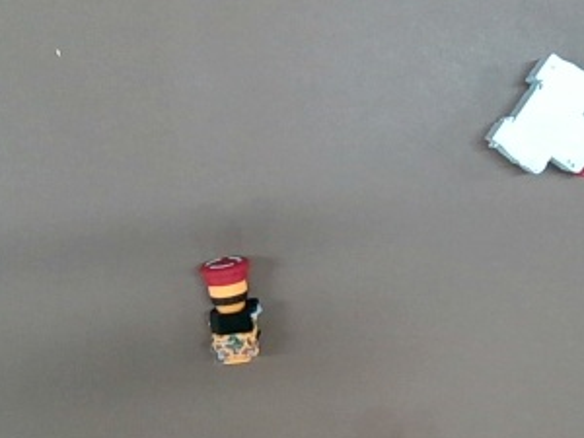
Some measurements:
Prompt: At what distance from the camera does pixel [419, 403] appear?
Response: 0.588 m

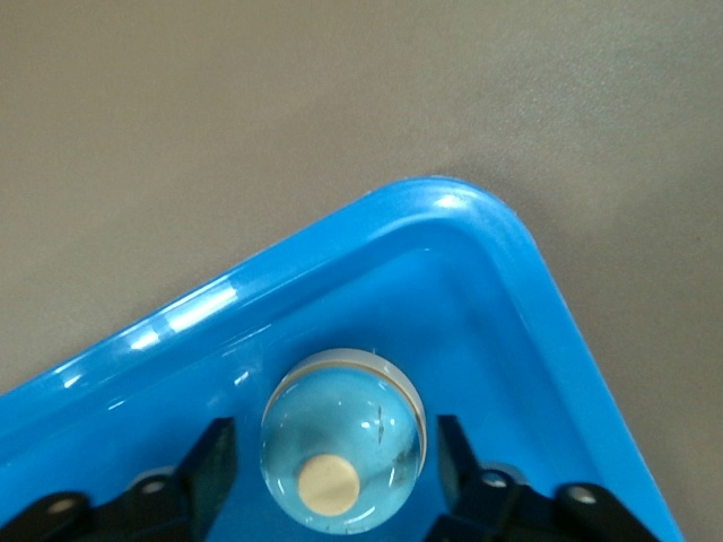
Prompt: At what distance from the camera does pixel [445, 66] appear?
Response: 0.163 m

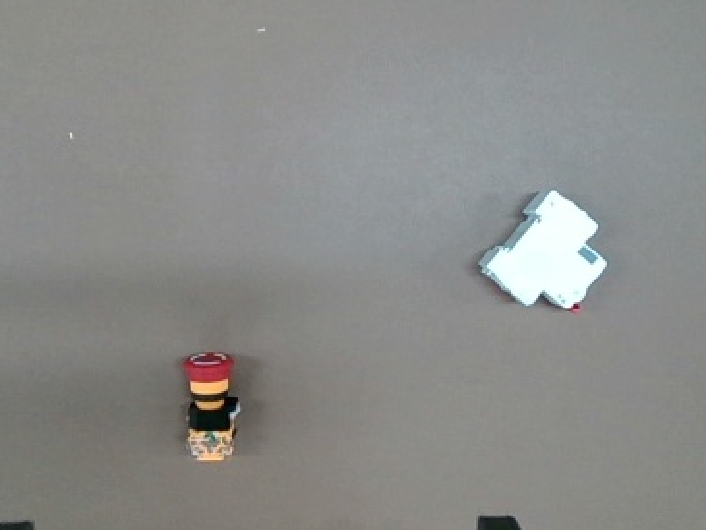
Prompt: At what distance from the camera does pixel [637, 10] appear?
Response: 0.568 m

